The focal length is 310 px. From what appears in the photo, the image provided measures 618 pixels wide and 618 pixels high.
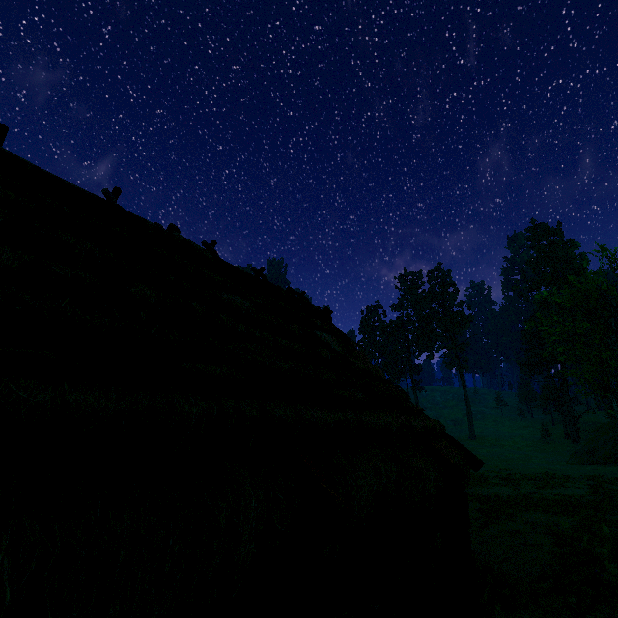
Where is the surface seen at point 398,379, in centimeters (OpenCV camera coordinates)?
(1911, 1519, 6612)

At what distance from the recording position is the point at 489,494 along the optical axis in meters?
18.0

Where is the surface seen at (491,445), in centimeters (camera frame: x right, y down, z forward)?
(3161, 2360, 5338)

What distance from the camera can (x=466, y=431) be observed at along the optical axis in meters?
70.0

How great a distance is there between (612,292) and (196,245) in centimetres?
4575

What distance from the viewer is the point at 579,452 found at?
1399 inches

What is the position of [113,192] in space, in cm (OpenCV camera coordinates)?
(-385, -229, 609)

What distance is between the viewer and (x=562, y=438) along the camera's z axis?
57.3 m

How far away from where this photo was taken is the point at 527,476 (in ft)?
85.1

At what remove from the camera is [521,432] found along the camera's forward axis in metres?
63.2

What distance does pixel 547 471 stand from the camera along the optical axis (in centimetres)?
3048

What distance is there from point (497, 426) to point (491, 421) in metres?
4.65

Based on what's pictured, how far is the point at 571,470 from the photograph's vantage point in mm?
30797

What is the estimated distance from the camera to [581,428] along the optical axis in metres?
62.4

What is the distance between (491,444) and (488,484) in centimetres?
3964
